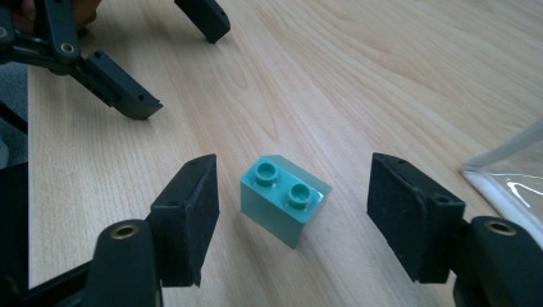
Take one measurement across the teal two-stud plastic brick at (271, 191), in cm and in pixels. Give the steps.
Actual size ≈ 3.1 cm
Edge pixels: (245, 175), (310, 216)
Size in the image = √((310 - 245)² + (216 - 175)²) = 77 px
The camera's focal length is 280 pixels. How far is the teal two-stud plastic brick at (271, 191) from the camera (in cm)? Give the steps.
Distance from the camera = focal length · actual size / size in the image = 280 · 3.1 / 77 = 11.3 cm
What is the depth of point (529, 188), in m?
0.16
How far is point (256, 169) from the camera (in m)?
0.11
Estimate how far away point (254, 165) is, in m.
0.12
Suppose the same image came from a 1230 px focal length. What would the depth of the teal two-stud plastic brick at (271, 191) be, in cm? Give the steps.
Distance from the camera = focal length · actual size / size in the image = 1230 · 3.1 / 77 = 49.5 cm
